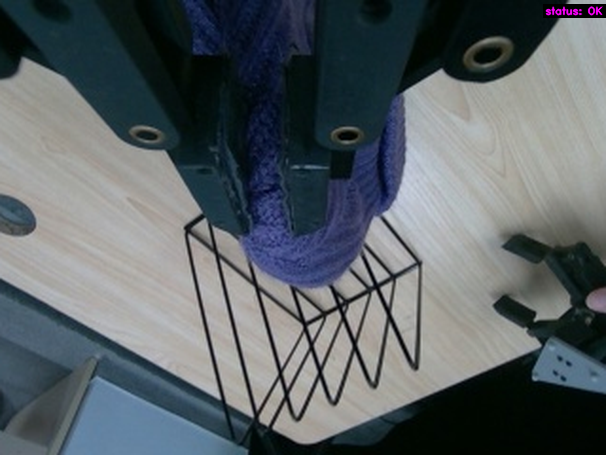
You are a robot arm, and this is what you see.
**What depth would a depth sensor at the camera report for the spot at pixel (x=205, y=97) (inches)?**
3.1 in

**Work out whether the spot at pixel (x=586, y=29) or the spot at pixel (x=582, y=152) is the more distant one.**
The spot at pixel (x=582, y=152)

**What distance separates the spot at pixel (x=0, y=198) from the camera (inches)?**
15.1 in

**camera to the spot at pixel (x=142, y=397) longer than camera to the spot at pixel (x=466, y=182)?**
Yes

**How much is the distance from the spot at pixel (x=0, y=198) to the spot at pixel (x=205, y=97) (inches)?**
15.9 in

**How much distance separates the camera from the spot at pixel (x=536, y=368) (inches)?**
14.3 in

